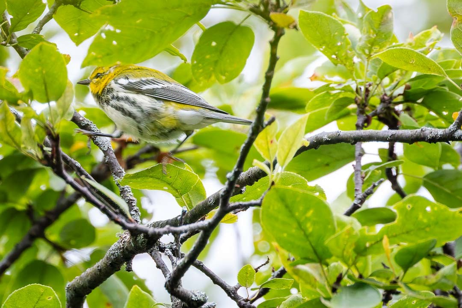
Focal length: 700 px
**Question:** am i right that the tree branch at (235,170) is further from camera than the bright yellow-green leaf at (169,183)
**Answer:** no

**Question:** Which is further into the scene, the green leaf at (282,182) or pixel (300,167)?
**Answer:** pixel (300,167)

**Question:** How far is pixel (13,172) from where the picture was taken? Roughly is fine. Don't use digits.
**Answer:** seventy-three centimetres

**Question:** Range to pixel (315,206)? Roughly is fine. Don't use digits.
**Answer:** forty-two centimetres

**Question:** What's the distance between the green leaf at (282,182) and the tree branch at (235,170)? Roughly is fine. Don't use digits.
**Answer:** eight centimetres

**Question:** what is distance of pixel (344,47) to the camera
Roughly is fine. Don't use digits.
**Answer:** sixty centimetres

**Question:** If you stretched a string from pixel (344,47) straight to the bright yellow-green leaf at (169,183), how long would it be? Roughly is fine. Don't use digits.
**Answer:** twenty-one centimetres

